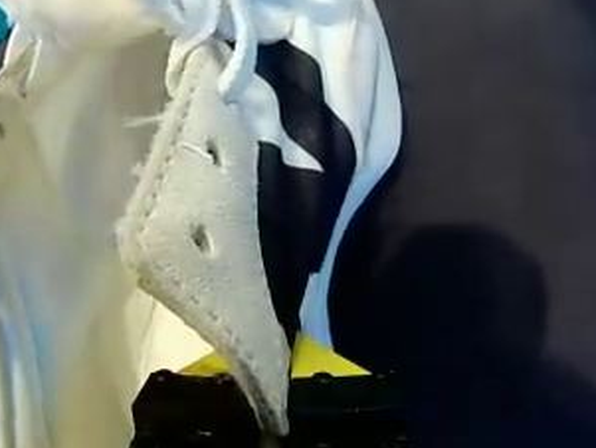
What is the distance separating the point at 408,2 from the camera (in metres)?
0.185

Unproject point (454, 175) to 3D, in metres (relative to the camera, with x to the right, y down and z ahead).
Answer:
(0.067, -0.019, 0.168)

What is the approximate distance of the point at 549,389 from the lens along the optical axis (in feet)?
0.471

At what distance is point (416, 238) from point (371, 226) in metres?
0.020

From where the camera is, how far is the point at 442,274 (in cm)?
16.3

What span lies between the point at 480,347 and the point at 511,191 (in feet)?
0.218

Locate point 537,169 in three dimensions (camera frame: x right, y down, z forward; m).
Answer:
(0.105, -0.021, 0.160)

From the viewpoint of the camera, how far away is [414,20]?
18.3cm

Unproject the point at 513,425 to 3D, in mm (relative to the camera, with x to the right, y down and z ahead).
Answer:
(91, 87, 145)

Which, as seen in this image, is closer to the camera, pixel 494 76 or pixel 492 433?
pixel 492 433

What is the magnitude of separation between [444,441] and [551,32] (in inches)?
7.73

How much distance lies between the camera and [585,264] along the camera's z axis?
0.486ft

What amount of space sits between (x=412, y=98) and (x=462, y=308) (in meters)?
0.094

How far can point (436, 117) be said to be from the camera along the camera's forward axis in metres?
0.173

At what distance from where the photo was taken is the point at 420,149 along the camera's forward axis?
17.3 centimetres

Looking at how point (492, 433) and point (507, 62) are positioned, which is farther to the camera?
point (507, 62)

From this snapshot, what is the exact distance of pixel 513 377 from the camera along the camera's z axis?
149 millimetres

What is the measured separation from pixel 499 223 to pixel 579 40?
0.352ft

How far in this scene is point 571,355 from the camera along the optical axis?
0.144 metres

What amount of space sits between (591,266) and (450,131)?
0.289 feet
